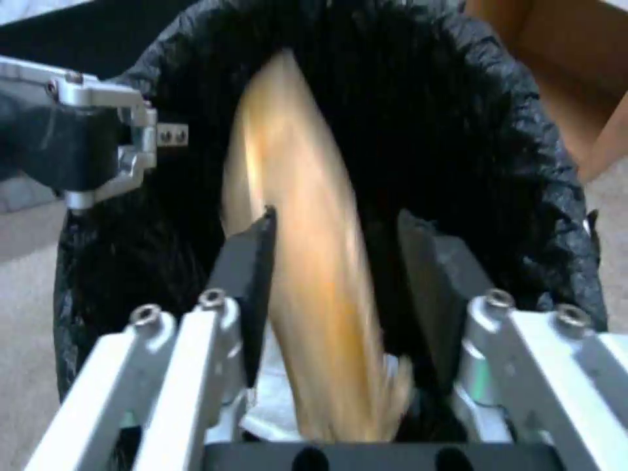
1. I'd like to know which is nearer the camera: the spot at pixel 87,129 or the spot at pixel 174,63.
the spot at pixel 87,129
